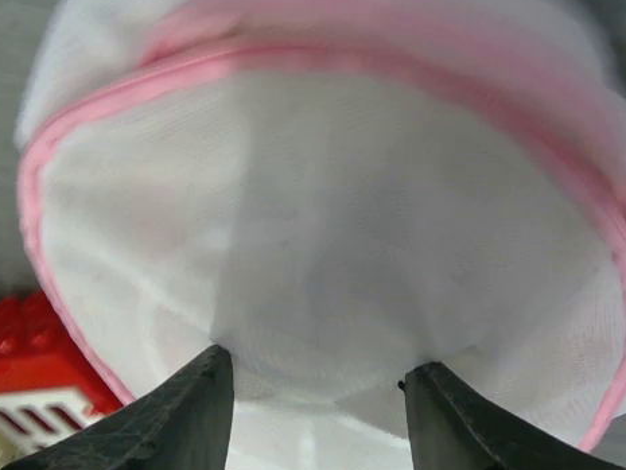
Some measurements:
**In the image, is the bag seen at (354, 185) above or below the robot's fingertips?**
above

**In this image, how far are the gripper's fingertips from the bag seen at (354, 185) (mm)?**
~54 mm

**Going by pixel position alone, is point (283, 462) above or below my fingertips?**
below

